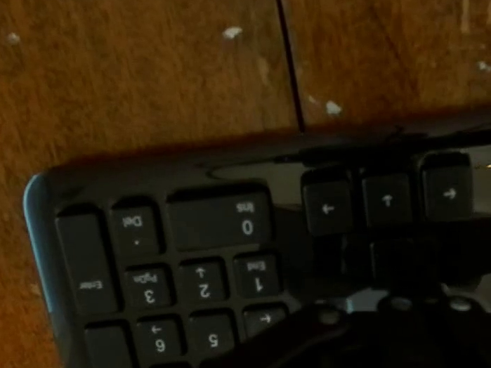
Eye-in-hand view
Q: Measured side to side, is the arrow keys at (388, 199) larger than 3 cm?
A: no
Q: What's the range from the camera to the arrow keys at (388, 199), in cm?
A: 16.4 cm
